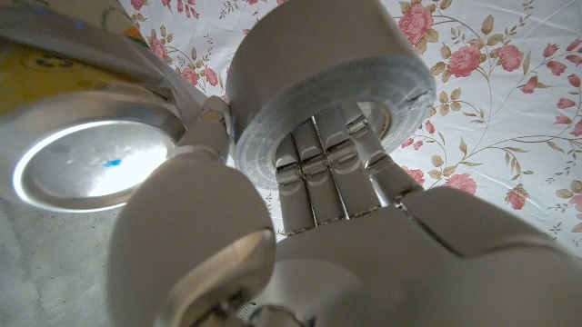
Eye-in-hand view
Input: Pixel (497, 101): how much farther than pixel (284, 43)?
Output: 11.2 in
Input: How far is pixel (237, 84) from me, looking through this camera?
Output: 4.0 in
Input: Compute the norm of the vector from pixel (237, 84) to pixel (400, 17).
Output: 16.8 in
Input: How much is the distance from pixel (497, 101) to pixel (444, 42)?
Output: 5.5 in
